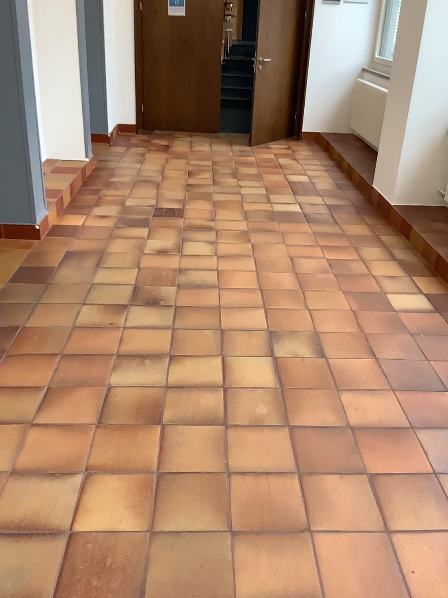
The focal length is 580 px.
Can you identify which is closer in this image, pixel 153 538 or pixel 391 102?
pixel 153 538

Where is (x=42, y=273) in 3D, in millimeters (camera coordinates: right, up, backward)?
(-1086, 154, -3463)

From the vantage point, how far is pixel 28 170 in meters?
3.83

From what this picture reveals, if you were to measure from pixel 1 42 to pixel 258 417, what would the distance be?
276cm

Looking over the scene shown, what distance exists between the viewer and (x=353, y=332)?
118 inches

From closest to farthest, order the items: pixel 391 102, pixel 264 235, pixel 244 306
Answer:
pixel 244 306 < pixel 264 235 < pixel 391 102

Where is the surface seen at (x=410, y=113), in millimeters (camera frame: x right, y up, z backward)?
(1437, 1430, -4362)

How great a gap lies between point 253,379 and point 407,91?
290 cm

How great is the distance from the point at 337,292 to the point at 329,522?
5.78ft

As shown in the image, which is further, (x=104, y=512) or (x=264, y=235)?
(x=264, y=235)

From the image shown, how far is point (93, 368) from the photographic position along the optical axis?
260 centimetres

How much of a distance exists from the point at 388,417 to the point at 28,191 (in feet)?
9.10

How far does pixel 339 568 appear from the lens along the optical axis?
68.1 inches

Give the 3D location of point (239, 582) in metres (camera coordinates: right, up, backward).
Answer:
(0.04, -0.80, -1.67)

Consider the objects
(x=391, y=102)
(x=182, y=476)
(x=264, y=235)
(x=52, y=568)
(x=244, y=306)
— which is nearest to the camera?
(x=52, y=568)

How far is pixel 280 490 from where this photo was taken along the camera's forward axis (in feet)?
6.53

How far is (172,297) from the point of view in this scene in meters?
3.26

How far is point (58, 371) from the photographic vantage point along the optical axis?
257 centimetres

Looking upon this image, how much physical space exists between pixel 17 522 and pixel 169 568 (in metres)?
0.50

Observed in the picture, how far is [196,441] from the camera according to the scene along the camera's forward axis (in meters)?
2.20

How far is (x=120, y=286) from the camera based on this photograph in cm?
335

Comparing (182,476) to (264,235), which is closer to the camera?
(182,476)

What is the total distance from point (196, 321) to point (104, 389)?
2.37ft
